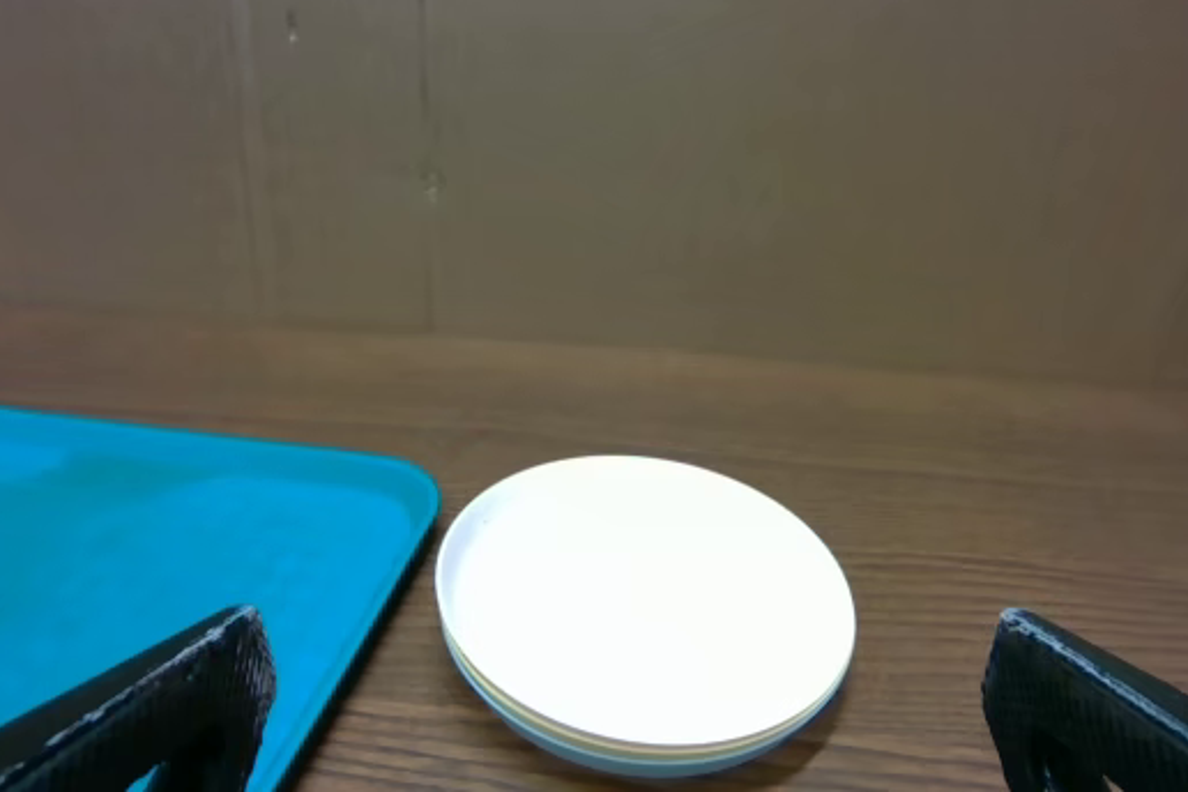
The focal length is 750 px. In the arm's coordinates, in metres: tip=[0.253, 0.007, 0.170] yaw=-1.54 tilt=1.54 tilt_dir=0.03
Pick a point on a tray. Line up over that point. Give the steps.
Tray: at (35, 493)
Spot straight below the gripper: below the picture
Offset right in the picture ~ -0.308 m
Offset up in the picture ~ 0.259 m
Picture right, in the arm's axes = (cos(yaw), sin(yaw)) = (cos(-1.54), sin(-1.54)) = (0.031, -1.000)
Picture up, in the arm's axes = (-sin(yaw), cos(yaw)) = (1.000, 0.031)
Move = offset right * picture right + offset up * picture up = -0.308 * (0.031, -1.000) + 0.259 * (1.000, 0.031) = (0.249, 0.316) m
Goal = tip + move = (0.253, 0.007) + (0.249, 0.316) = (0.502, 0.323) m
Length of the move = sqrt(0.249**2 + 0.316**2) = 0.402 m
Lined up already (within 0.02 m)? 0.402 >= 0.02, so no
